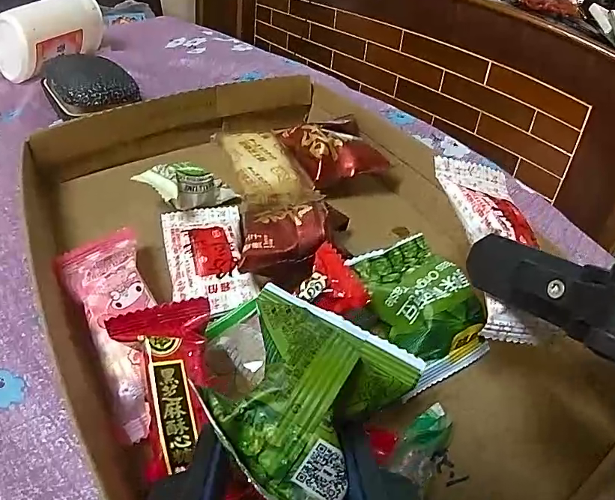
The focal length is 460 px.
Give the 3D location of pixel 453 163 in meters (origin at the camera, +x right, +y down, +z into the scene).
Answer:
(0.058, -0.036, 0.175)

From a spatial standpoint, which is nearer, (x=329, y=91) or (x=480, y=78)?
(x=329, y=91)

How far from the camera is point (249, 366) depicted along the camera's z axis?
0.143 metres

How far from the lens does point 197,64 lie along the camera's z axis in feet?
1.381

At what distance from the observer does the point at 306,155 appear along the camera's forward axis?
0.268 meters

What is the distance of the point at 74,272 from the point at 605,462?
235 millimetres

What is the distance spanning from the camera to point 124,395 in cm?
14.0

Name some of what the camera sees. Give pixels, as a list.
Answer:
- cardboard tray (47, 232)

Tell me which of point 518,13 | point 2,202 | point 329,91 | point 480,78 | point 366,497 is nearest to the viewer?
point 366,497

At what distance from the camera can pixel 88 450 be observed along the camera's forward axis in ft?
0.329

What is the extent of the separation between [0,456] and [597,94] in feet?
2.926

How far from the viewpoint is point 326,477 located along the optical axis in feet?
0.298

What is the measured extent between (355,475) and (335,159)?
0.198m

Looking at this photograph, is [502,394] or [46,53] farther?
[46,53]

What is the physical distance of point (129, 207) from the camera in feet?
0.797

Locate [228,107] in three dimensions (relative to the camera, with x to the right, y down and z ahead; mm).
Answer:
(-52, -99, 303)

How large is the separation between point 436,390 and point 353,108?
20.1cm

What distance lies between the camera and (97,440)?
0.111 meters
